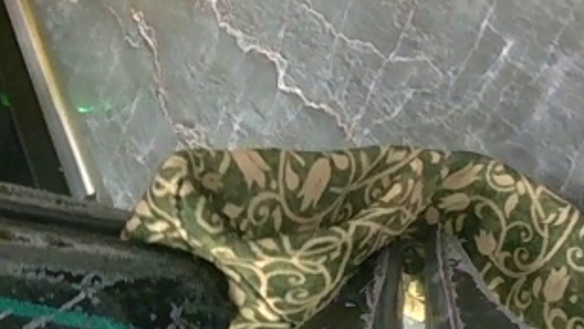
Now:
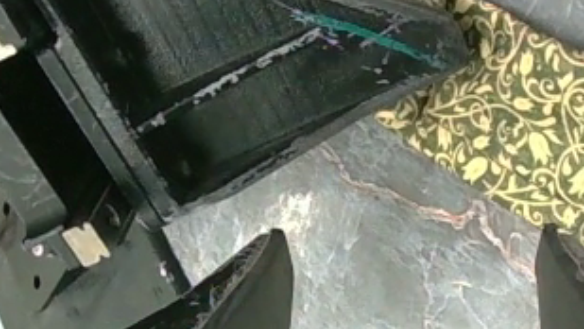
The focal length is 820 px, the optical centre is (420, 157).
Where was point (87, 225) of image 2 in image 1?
moved
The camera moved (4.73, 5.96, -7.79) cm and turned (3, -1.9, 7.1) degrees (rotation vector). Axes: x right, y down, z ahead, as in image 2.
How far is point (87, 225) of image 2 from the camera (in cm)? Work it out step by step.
Match in image 1: it moved, so can't triangulate
Depth: about 17.1 cm
